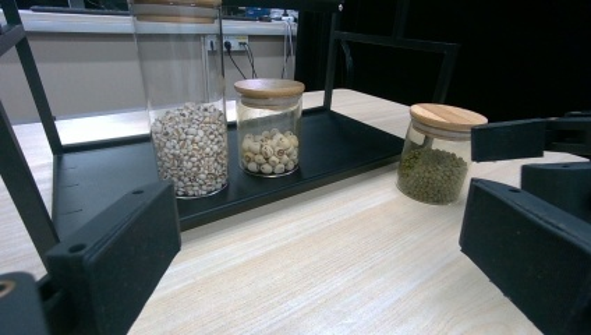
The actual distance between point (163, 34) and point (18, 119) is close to 1662 mm.
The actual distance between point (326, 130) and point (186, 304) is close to 338 mm.
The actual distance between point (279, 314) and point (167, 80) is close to 177 mm.
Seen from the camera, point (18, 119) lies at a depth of 1375 mm.
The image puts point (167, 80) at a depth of 220 mm.
